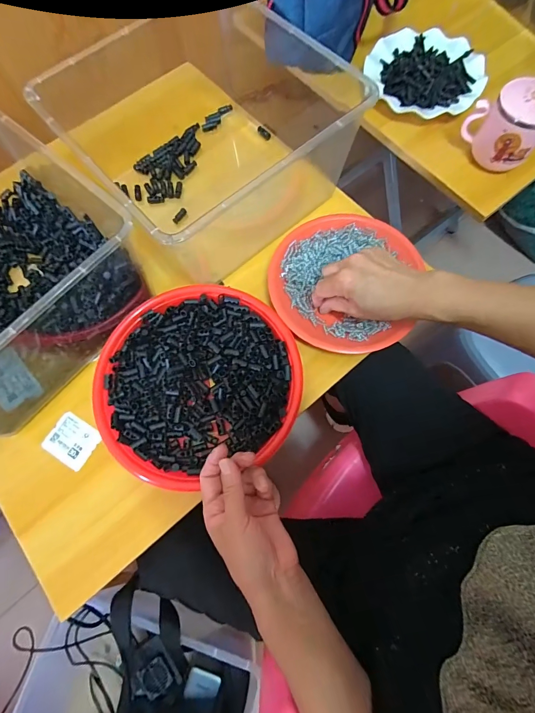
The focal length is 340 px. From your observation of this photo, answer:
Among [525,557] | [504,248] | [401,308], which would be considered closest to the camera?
[525,557]

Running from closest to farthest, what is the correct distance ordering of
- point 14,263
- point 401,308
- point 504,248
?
1. point 401,308
2. point 14,263
3. point 504,248

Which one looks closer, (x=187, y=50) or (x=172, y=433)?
(x=172, y=433)

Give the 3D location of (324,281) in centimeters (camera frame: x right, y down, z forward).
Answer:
(6.5, -8.6, 39.0)

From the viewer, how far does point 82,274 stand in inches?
12.25

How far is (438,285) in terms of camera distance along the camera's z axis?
1.097 ft

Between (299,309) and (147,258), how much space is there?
0.741ft

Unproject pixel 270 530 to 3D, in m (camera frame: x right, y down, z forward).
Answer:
(0.003, 0.163, 0.319)

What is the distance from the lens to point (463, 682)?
22.3cm

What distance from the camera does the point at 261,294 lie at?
44.6 cm

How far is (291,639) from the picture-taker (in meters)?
0.28

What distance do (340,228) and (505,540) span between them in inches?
15.17

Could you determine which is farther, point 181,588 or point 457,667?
point 181,588

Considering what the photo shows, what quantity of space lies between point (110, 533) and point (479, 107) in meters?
0.71

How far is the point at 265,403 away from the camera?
397 mm

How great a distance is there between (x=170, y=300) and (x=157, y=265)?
0.07m

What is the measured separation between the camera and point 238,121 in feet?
1.81

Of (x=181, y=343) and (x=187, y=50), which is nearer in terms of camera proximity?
(x=181, y=343)

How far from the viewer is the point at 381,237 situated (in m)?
0.46

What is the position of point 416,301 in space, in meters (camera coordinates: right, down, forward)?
(0.152, -0.056, 0.347)

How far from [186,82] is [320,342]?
502 mm

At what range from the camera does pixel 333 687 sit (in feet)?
0.92

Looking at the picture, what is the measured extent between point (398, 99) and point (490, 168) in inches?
6.95
